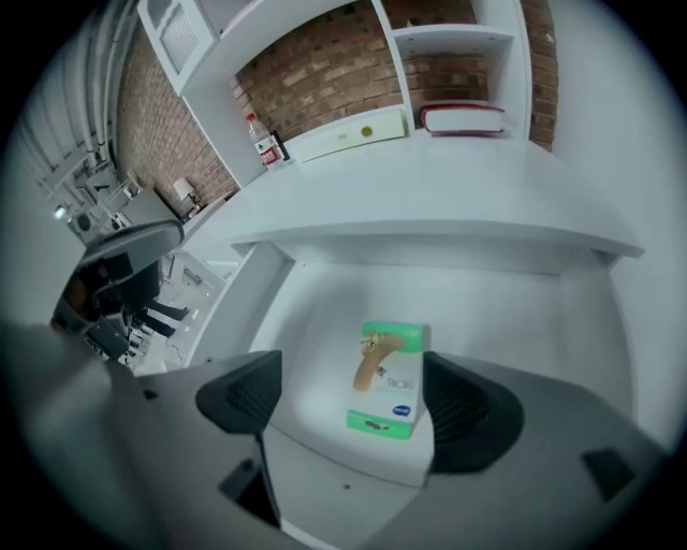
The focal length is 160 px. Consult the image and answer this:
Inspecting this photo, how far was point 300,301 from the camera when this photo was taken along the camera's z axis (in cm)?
27.8

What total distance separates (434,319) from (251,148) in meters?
0.961

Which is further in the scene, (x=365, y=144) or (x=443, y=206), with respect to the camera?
(x=365, y=144)

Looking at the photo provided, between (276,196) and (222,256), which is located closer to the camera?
(276,196)

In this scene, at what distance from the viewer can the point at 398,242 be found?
215 mm

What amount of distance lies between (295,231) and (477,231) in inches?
7.30

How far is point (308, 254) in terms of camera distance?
1.008ft

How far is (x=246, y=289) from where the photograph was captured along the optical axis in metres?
0.278

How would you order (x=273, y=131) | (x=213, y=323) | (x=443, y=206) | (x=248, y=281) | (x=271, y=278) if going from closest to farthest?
(x=443, y=206)
(x=213, y=323)
(x=248, y=281)
(x=271, y=278)
(x=273, y=131)

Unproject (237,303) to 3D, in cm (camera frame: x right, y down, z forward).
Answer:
(-20.1, 5.4, 26.2)

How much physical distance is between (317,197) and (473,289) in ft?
0.842

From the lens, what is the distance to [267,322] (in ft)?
0.894

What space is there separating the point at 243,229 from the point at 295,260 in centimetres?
12.8

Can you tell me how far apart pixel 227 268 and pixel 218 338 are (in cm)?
26.2

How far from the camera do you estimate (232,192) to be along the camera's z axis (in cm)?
102.4

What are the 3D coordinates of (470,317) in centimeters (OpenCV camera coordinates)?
(15.6, 5.5, 17.2)

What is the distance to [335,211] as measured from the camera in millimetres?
173

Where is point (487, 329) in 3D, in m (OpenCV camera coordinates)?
(0.173, 0.067, 0.155)

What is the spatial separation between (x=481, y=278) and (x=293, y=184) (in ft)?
1.261

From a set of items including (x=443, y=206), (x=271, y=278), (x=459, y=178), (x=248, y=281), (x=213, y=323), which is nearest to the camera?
(x=443, y=206)

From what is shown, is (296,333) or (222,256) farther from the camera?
(222,256)

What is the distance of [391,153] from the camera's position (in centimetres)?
25.5

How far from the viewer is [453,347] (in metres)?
0.160
